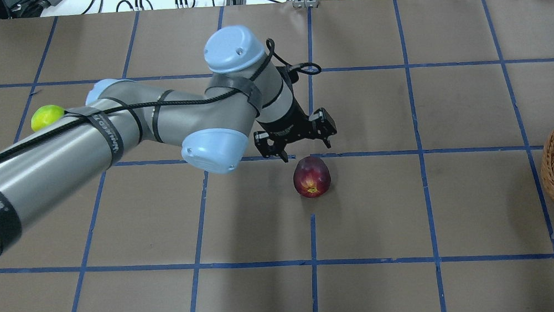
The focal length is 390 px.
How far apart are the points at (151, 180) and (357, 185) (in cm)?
46.4
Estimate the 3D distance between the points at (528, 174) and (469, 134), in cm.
14.9
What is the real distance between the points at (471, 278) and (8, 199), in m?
0.75
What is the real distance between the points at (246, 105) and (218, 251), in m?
0.41
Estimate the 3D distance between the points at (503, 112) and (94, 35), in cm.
108.8
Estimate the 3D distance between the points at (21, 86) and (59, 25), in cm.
21.0
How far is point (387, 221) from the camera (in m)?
0.81
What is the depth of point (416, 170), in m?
0.86
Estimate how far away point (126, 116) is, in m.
0.47
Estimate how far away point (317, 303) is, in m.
0.75
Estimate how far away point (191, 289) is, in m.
0.78
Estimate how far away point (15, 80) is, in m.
1.03
